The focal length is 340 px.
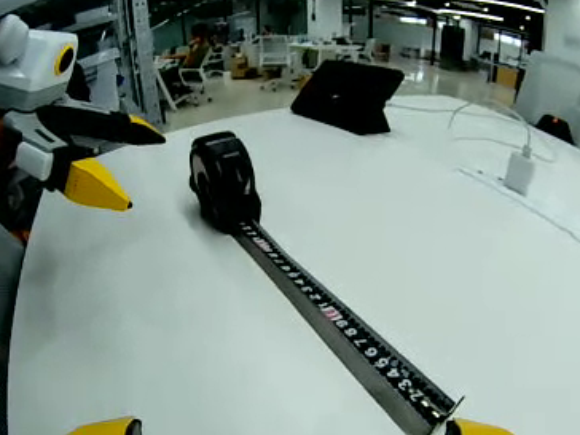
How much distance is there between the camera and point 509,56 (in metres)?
4.29

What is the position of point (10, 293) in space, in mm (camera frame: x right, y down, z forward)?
(-316, 74, 277)

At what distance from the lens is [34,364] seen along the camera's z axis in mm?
186

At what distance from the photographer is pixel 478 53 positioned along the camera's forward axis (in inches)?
188.27

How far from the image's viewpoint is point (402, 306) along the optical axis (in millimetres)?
233

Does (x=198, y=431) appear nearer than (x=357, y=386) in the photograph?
Yes

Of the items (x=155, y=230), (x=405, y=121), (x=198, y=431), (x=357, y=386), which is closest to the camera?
(x=198, y=431)

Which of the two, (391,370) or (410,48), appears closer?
(391,370)

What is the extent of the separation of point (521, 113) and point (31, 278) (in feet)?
4.35

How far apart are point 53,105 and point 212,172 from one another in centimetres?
16.6

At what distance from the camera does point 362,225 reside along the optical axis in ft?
1.08

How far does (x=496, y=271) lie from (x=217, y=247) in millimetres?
257

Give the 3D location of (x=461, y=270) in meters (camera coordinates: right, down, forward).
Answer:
(0.150, 0.043, 0.266)

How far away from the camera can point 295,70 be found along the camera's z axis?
4.69m

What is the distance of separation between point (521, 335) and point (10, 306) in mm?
484

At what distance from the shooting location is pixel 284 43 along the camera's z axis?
4.62 meters

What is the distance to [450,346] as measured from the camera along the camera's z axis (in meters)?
0.20

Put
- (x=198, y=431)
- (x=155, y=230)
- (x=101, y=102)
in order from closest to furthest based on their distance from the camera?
(x=198, y=431) → (x=155, y=230) → (x=101, y=102)

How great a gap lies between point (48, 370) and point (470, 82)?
551.7 cm

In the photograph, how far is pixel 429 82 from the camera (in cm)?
423.2

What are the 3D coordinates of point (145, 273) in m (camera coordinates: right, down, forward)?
(-0.127, 0.047, 0.276)

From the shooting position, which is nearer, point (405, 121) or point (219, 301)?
point (219, 301)

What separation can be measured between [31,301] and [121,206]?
0.18 metres
